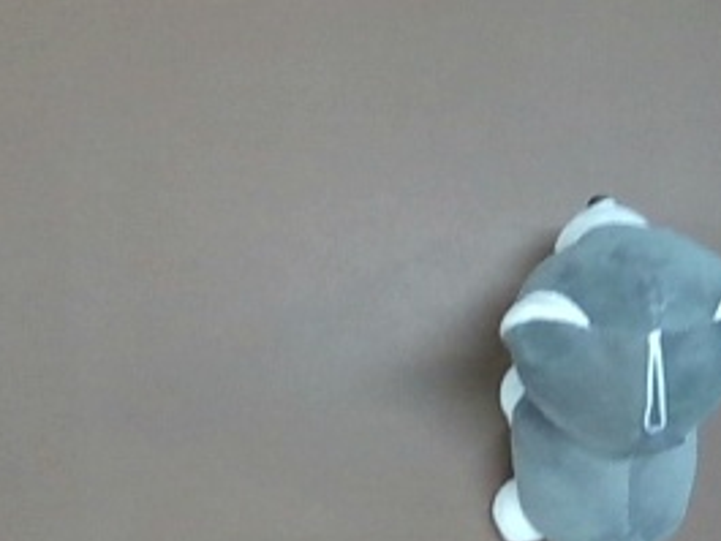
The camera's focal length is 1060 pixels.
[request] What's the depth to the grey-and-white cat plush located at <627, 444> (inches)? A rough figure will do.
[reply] around 20 in
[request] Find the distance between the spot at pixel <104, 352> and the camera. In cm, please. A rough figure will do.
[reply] around 64 cm
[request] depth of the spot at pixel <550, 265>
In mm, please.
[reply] around 532 mm
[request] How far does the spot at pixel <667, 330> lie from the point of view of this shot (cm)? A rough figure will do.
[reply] around 50 cm
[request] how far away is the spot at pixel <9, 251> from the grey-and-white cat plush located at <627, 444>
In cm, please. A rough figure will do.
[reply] around 38 cm
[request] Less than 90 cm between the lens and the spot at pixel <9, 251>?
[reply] yep
